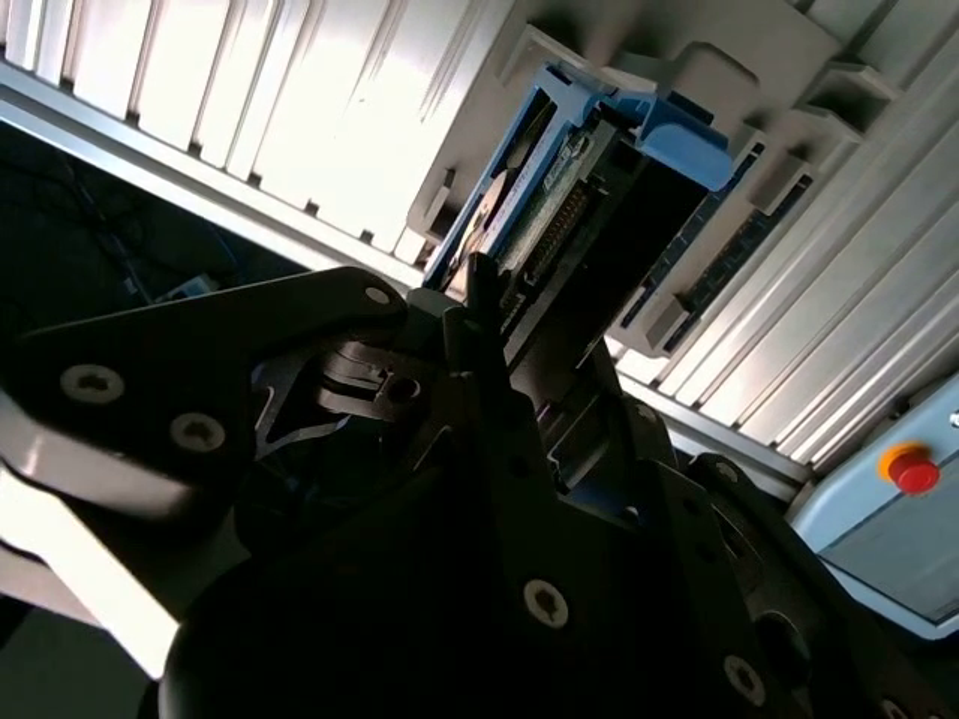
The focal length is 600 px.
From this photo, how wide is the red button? 0.032 m.
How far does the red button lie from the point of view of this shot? 0.420 m.
